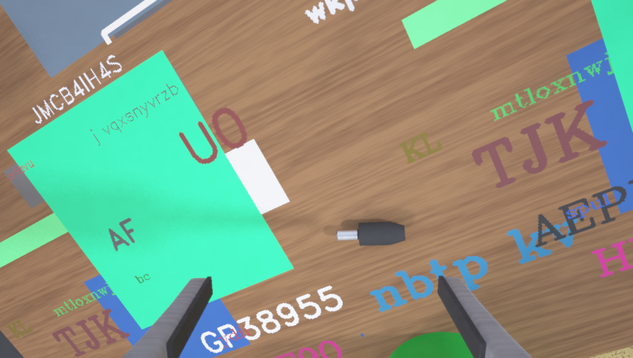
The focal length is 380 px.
Figure out whether the plug @ (374, 233) or the spot at pixel (362, 320) is nearer the camera.
Options: the spot at pixel (362, 320) | the plug @ (374, 233)
Answer:
the plug @ (374, 233)
Checking: how far is the spot at pixel (255, 16) from my camera right now?
Options: 2.2cm | 16.3cm | 4.3cm | 8.4cm
Answer:
16.3cm
Find the distance between the spot at pixel (312, 13) and the camera.
Options: 16.0cm | 23.2cm | 7.6cm | 11.0cm
Answer:
16.0cm
